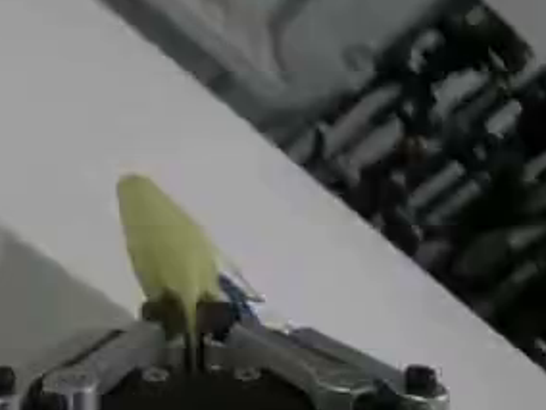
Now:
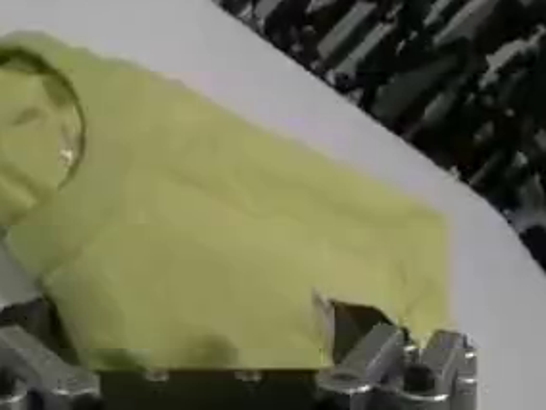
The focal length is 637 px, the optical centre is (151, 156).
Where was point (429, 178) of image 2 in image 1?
[533, 385]
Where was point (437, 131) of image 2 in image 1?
[526, 298]
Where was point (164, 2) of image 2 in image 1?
[290, 202]
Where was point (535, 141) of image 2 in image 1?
out of view
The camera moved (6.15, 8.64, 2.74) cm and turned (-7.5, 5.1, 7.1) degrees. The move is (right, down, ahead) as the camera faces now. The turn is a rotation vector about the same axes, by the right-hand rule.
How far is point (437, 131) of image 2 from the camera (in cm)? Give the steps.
Match in image 1: (526, 298)
Lens distortion: small
Without the rotation = (526, 298) rotated by (7.5, -5.1, -7.1) degrees = (457, 167)
Shift in y = 167 - 131 = 36 px
Pixels from centre = 167 - 156 = 11 px
Depth = (focal length · move down - pixels from centre · move ahead) / shift = (637 · 8.64 - 11 · 2.74) / 36 = (5503.68 - 30.14) / 36 = 5473.54 / 36 = 152.0 cm
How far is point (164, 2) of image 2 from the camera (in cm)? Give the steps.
Match in image 1: (290, 202)
Lens distortion: small
Without the rotation = (290, 202) rotated by (7.5, -5.1, -7.1) degrees = (231, 105)
Shift in y = 105 - 2 = 103 px
Pixels from centre = 105 - 156 = -51 px
Depth = (focal length · move down - pixels from centre · move ahead) / shift = (637 · 8.64 - (-51) · 2.74) / 103 = (5503.68 - (-139.74)) / 103 = 5643.42 / 103 = 54.8 cm
